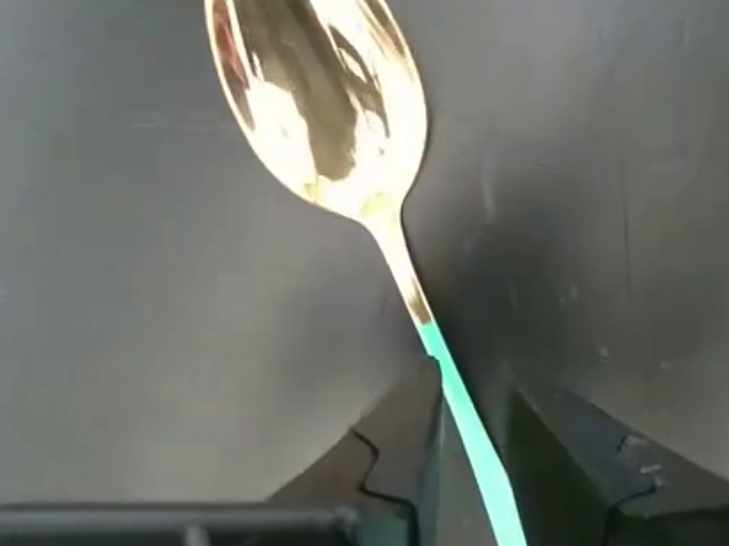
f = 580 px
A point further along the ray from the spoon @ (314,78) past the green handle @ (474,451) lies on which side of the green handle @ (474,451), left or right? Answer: right
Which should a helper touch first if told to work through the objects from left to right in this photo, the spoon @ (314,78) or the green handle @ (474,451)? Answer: the spoon
